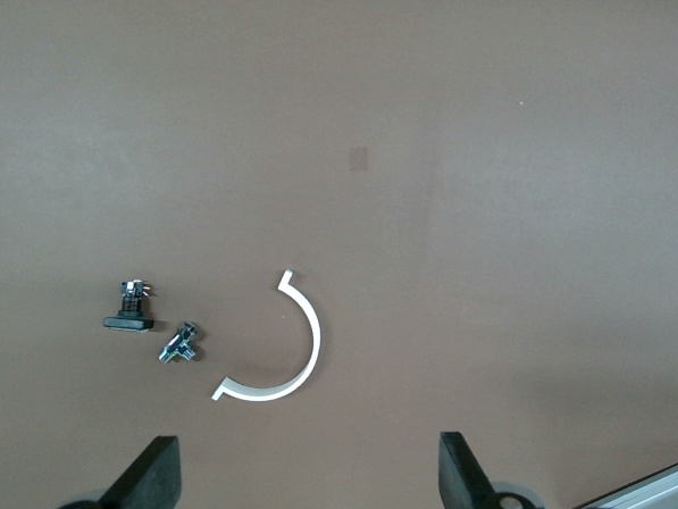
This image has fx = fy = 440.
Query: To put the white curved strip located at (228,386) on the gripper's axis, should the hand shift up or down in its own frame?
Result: down
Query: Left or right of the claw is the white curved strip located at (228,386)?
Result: left
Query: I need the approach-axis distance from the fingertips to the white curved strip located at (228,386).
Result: 405 mm
